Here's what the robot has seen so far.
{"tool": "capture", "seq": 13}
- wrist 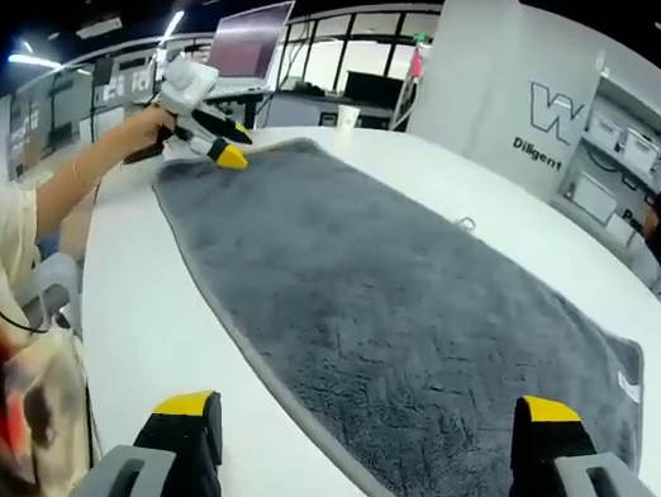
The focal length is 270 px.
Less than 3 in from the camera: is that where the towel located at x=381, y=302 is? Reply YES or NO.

NO

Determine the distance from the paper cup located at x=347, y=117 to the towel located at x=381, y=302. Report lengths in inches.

Just about 30.3 in.

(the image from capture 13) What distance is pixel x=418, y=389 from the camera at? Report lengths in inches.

5.8 in.

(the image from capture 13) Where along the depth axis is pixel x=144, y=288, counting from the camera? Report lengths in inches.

The depth is 7.4 in.

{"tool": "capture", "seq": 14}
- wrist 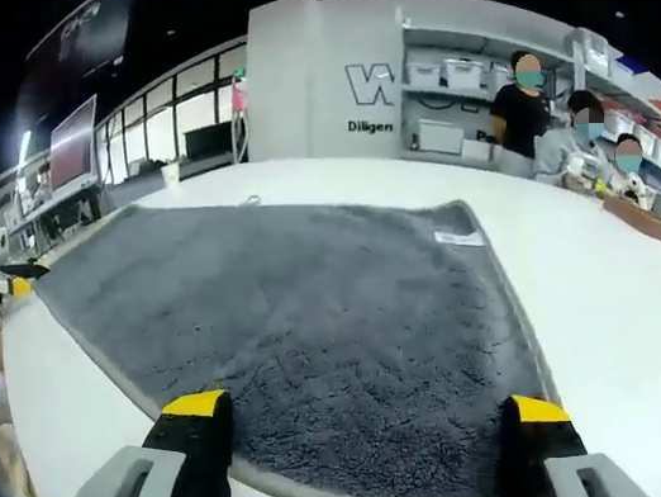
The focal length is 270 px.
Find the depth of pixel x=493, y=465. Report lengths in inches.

It's about 2.5 in away.

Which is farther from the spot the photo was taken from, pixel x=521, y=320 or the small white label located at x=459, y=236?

The farther one is the small white label located at x=459, y=236.

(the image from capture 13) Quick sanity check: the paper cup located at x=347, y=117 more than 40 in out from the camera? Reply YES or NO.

NO

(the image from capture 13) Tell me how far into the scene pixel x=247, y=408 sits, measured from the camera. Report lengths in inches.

Estimated at 5.0 in.

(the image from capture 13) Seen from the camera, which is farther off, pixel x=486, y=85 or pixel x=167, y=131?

It would be pixel x=486, y=85.

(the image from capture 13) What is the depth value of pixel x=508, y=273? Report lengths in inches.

That's 11.0 in.

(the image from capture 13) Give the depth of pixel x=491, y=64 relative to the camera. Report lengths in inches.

Depth: 70.8 in.

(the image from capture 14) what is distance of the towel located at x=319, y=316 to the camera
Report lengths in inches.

I'd estimate 6.5 in.

